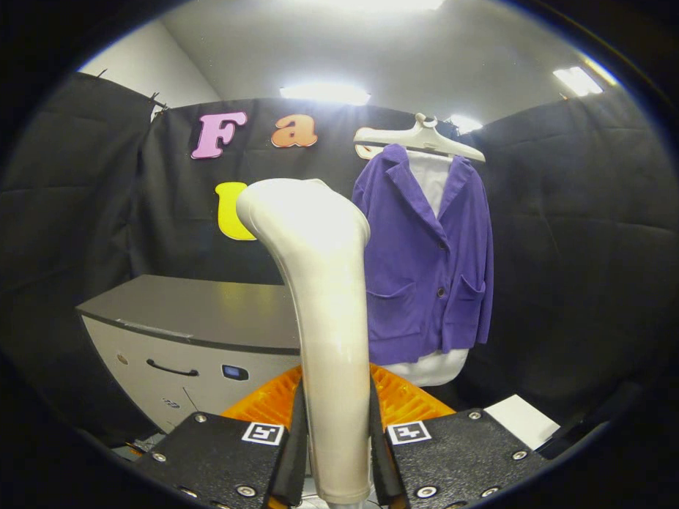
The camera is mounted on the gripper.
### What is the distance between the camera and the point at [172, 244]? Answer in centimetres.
88.9 centimetres.

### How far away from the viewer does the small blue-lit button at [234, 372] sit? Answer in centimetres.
29.4 centimetres.

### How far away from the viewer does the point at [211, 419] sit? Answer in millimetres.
59 millimetres.

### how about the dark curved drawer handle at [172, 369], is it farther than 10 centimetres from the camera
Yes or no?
Yes.

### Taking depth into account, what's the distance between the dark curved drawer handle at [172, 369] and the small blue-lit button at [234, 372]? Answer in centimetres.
11.8 centimetres.

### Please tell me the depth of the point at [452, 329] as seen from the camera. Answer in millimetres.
518 millimetres.

